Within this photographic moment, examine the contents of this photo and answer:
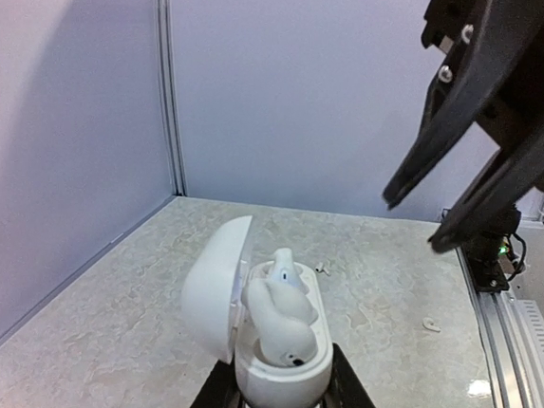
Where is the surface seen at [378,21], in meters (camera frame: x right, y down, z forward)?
(0.232, -0.401, 0.606)

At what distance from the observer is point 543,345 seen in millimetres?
332

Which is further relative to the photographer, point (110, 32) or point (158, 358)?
point (110, 32)

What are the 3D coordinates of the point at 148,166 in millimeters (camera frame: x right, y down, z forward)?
(-324, -96, 804)

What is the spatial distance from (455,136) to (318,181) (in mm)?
748

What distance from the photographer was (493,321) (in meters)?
0.401

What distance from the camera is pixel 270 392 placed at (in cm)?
6.4

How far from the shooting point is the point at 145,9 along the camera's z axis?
2.204 ft

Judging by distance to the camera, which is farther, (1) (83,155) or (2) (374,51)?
(2) (374,51)

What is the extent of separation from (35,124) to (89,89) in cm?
15.2

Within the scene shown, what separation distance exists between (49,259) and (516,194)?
0.679m

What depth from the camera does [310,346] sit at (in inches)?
2.72

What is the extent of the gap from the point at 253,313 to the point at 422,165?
52mm

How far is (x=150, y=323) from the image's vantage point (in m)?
0.451

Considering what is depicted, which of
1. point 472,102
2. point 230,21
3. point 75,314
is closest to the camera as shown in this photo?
point 472,102

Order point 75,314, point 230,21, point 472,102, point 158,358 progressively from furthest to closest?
point 230,21, point 75,314, point 158,358, point 472,102

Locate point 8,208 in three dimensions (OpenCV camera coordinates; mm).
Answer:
(-448, 12, 423)

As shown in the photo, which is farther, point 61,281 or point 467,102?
point 61,281

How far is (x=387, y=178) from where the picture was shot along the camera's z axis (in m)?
0.752

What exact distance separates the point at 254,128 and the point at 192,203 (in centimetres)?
25.4

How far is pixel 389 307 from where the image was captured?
0.464 m

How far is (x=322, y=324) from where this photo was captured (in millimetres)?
80

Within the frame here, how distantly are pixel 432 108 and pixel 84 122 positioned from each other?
2.163 ft
